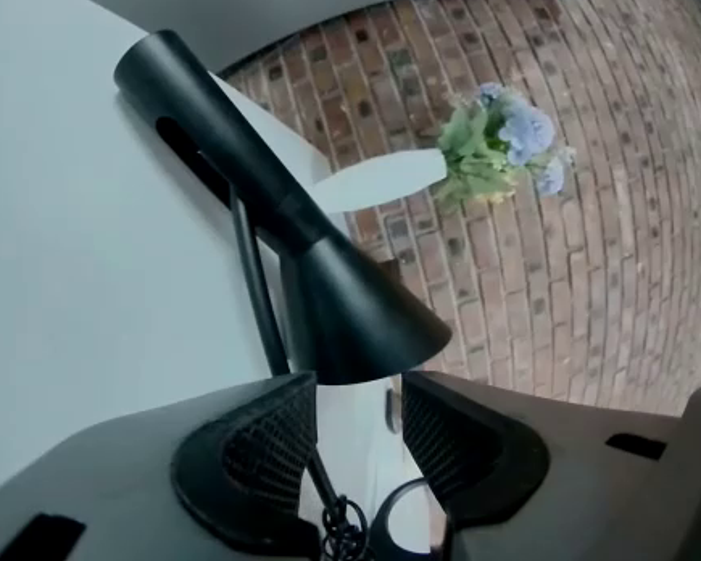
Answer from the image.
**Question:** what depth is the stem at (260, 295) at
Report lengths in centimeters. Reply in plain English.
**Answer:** From the viewpoint of this photo, the stem at (260, 295) is 12.8 centimeters away.

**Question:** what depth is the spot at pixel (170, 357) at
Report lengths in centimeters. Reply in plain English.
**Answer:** From the viewpoint of this photo, the spot at pixel (170, 357) is 10.5 centimeters away.

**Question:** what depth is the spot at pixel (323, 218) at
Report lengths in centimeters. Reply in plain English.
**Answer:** From the viewpoint of this photo, the spot at pixel (323, 218) is 15.0 centimeters away.

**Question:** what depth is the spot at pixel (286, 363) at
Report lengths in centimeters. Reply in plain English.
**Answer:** From the viewpoint of this photo, the spot at pixel (286, 363) is 13.7 centimeters away.

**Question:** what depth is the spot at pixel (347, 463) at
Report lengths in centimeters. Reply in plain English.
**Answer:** From the viewpoint of this photo, the spot at pixel (347, 463) is 26.6 centimeters away.

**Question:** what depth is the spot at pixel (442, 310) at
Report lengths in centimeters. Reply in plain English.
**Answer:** From the viewpoint of this photo, the spot at pixel (442, 310) is 54.7 centimeters away.

